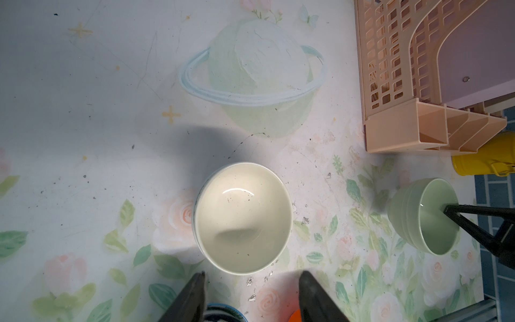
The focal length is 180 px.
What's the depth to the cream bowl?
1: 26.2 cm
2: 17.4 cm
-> 1
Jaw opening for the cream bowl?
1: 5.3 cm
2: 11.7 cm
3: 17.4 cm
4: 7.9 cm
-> 2
